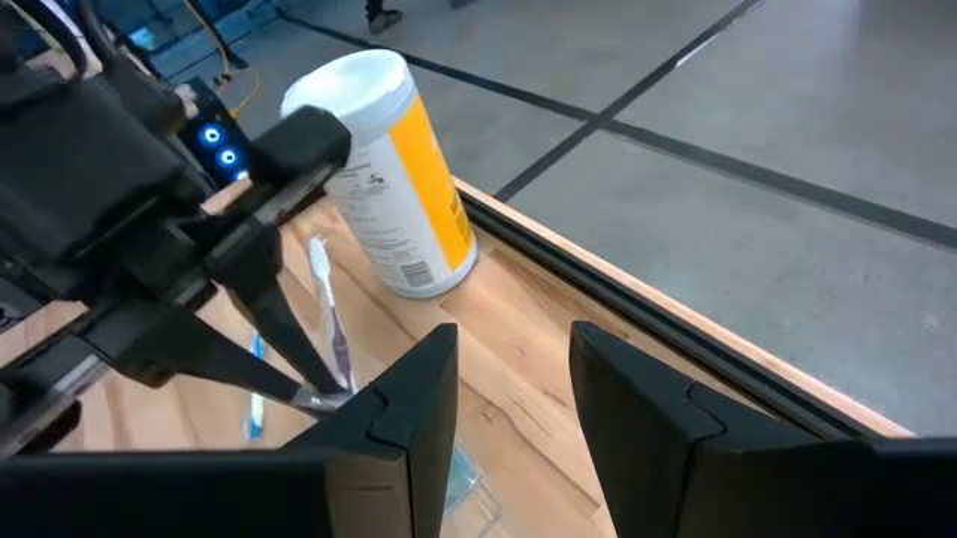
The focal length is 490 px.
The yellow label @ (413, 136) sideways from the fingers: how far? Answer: left: 2.4 inches
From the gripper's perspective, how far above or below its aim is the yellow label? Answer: up: 0.6 inches
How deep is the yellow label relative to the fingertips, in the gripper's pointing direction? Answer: roughly 11.5 inches
